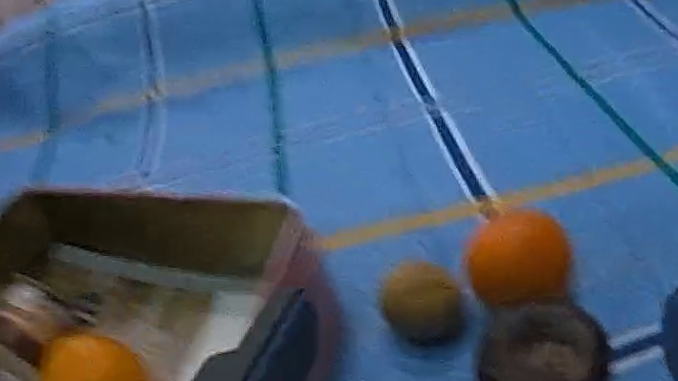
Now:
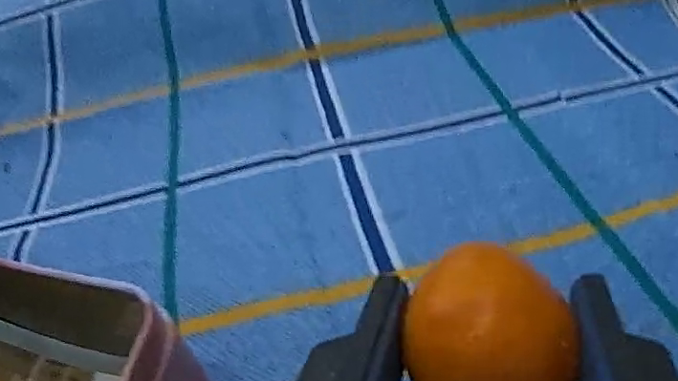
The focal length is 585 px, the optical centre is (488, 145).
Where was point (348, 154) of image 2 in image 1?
[439, 114]
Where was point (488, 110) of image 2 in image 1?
[557, 77]
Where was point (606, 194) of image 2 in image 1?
[663, 138]
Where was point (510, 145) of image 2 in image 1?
[579, 103]
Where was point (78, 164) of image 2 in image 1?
[184, 132]
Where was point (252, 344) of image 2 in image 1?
[368, 261]
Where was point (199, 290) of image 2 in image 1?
[321, 219]
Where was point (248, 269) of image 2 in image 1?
[359, 204]
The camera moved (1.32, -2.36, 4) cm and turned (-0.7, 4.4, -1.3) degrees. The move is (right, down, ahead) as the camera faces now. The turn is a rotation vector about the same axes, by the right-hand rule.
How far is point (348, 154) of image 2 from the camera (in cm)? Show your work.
Same point in image 1: (439, 114)
Lens distortion: small
Corrected for the turn = (439, 114) rotated by (0.7, -4.4, 1.3) degrees = (394, 105)
Disparity in y = 105 - 154 = -49 px
Pixels from centre = 105 - 145 = -40 px
Depth = (focal length × move down - pixels from centre × move ahead) / disparity = (585 × (-2.36) - (-40) × 4) / (-49) = (-1380.6 - (-160)) / (-49) = -1220.6 / (-49) = 24.9 cm
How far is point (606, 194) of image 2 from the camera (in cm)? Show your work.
Same point in image 1: (663, 138)
Lens distortion: small
Corrected for the turn = (663, 138) rotated by (0.7, -4.4, 1.3) degrees = (615, 134)
Disparity in y = 134 - 194 = -60 px
Pixels from centre = 134 - 145 = -11 px
Depth = (focal length × move down - pixels from centre × move ahead) / disparity = (585 × (-2.36) - (-11) × 4) / (-60) = (-1380.6 - (-44)) / (-60) = -1336.6 / (-60) = 22.3 cm
